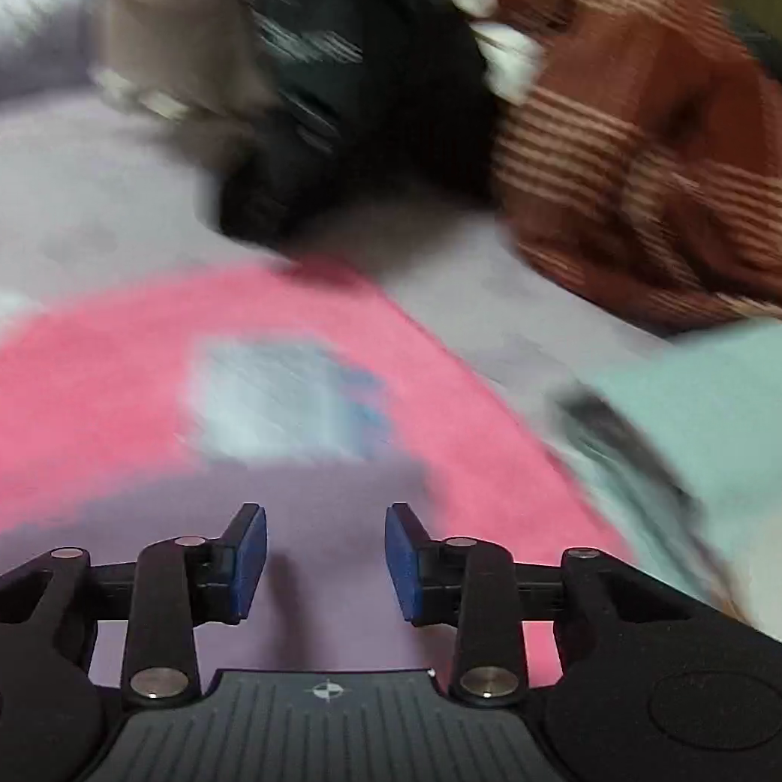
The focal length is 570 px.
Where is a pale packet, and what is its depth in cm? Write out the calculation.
Pixel: (285, 401)
Opposite edges: (189, 402), (382, 400)
Size in the image = √((382 - 189)² + (402 - 400)²) = 193 px
Physical size ≈ 9.2 cm
Depth = focal length · physical size / size in the image = 570 · 9.2 / 193 = 27.2 cm
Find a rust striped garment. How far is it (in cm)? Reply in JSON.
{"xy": [675, 154], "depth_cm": 33.2}
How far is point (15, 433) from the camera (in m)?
0.24
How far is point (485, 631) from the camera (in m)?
0.07
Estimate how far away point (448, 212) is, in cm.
43.2
